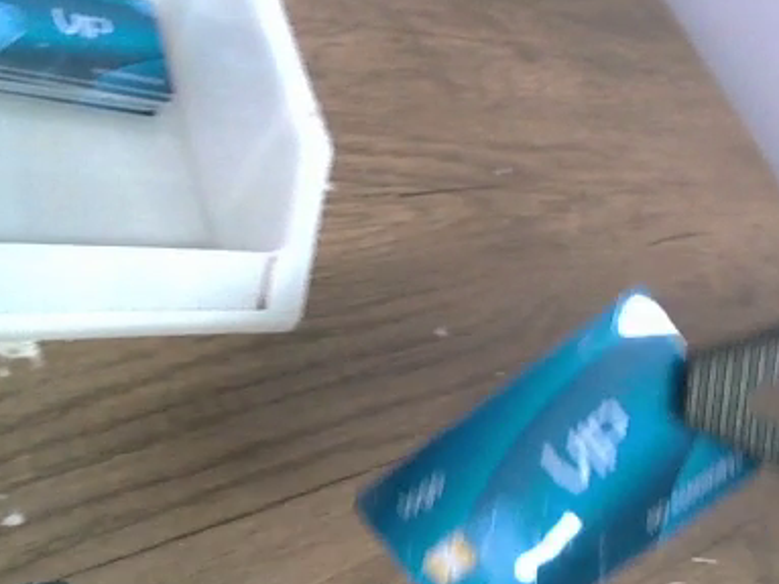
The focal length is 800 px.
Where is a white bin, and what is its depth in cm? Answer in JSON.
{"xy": [62, 222], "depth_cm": 28.5}
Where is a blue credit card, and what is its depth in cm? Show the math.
Pixel: (576, 471)
Opposite edges: (499, 395), (625, 562)
Size in pixels = √((625 − 499)² + (562 − 395)²) = 209 px
Real size ≈ 4.9 cm
Depth = focal length × real size / size in pixels = 800 × 4.9 / 209 = 18.8 cm
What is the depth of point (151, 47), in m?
0.33
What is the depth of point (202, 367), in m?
0.29
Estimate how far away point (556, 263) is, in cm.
44.5
